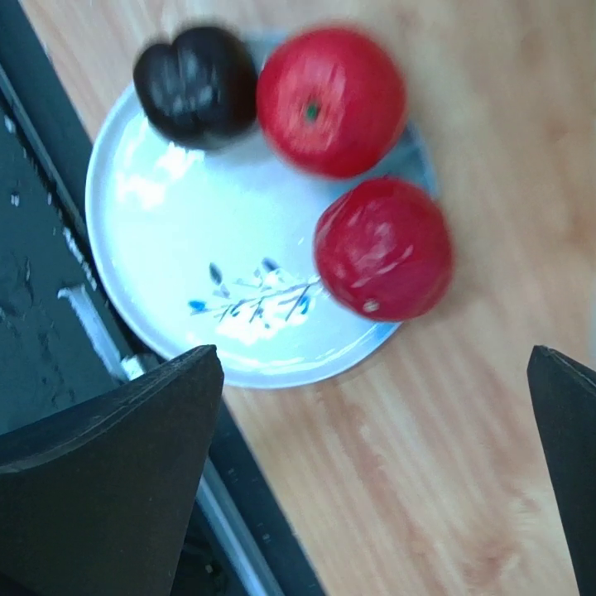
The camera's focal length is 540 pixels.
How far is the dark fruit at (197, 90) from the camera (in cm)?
27.0
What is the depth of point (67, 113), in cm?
32.2
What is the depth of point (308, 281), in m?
0.328
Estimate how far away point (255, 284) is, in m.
0.328
